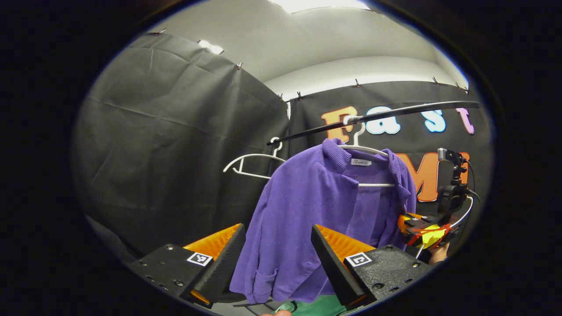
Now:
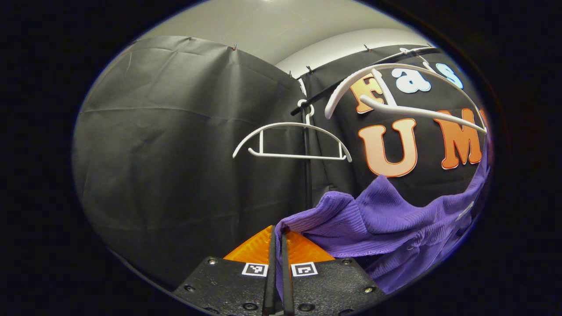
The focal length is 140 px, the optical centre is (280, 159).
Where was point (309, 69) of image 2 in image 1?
[298, 95]
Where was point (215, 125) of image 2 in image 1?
[211, 140]
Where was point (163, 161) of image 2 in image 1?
[172, 162]
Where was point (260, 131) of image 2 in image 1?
[241, 158]
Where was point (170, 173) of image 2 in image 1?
[176, 171]
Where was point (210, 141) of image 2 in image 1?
[206, 152]
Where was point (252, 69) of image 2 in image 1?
[248, 92]
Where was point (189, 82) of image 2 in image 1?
[197, 101]
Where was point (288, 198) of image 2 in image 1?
[253, 201]
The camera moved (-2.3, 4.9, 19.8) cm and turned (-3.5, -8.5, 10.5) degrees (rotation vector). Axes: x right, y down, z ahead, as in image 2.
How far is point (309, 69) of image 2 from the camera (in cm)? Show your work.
Match in image 1: (298, 95)
Lens distortion: too large to triangulate
Depth by eye ≈ 93.2 cm
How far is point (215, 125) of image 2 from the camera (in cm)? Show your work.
Match in image 1: (211, 140)
Lens distortion: too large to triangulate
Depth by eye ≈ 43.0 cm
